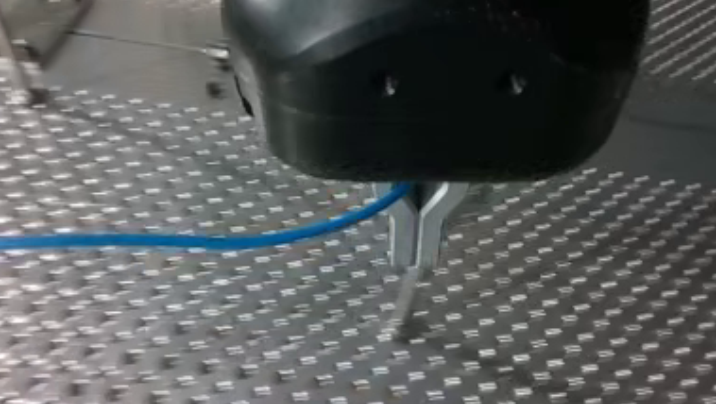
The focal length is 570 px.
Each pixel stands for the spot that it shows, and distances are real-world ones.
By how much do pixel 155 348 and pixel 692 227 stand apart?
1.184ft

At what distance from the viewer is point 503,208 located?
1.299 ft

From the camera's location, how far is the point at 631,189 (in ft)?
1.38

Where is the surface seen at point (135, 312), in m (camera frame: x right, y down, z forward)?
(-0.123, 0.061, 0.320)

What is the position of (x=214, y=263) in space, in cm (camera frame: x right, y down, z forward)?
(-8.6, 3.7, 34.5)

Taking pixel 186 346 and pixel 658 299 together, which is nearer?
pixel 186 346

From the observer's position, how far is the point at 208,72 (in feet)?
1.49

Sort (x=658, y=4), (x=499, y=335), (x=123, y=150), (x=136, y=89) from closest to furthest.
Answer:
(x=499, y=335) < (x=123, y=150) < (x=136, y=89) < (x=658, y=4)

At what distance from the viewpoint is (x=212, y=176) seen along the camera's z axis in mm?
388

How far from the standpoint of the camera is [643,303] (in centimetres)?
35.7

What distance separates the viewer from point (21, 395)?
0.29m

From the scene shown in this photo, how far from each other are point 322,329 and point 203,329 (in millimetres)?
65

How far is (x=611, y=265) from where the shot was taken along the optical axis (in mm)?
374

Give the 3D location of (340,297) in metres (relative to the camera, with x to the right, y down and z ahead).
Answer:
(-0.010, 0.056, 0.338)

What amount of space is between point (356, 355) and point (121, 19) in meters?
0.35

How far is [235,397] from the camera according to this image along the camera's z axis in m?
0.30

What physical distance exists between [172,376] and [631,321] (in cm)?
26.8

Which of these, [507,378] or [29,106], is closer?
[507,378]

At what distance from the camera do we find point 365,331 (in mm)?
326

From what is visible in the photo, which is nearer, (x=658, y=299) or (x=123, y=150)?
(x=658, y=299)

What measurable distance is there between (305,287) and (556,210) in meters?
0.19

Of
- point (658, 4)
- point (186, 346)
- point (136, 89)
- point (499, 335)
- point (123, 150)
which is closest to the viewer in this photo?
point (186, 346)

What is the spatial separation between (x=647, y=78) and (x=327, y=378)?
1.300ft
